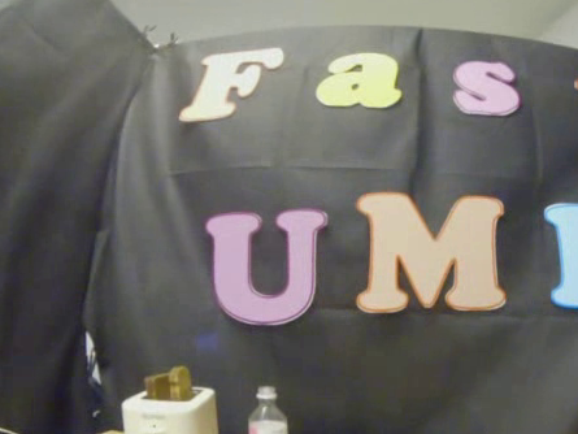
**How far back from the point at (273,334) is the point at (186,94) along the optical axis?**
216 mm

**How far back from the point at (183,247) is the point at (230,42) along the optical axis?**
193 mm

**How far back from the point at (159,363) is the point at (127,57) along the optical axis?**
209 mm

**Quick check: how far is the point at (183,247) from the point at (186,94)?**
534 mm

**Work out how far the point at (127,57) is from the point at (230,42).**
331 mm

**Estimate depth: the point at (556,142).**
981 mm

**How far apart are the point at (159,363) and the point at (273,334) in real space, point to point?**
316 mm

